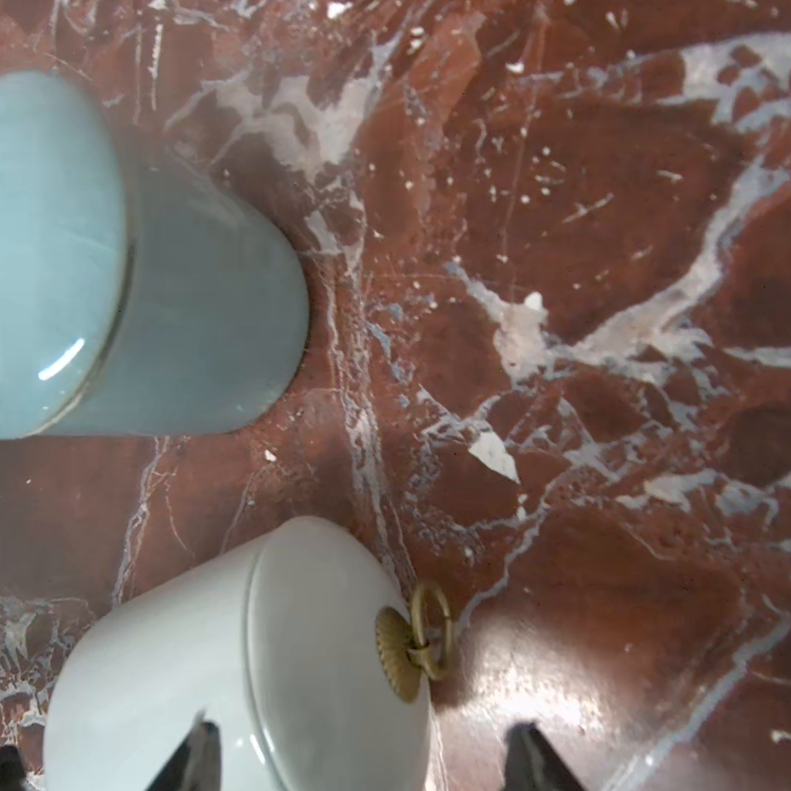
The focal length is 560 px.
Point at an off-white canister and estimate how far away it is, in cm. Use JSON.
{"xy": [247, 646], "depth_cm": 11.7}
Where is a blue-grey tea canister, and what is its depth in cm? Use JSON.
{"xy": [98, 293], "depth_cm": 11.5}
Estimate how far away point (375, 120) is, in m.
0.185
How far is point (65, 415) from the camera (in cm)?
12.6
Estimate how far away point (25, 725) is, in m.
0.248
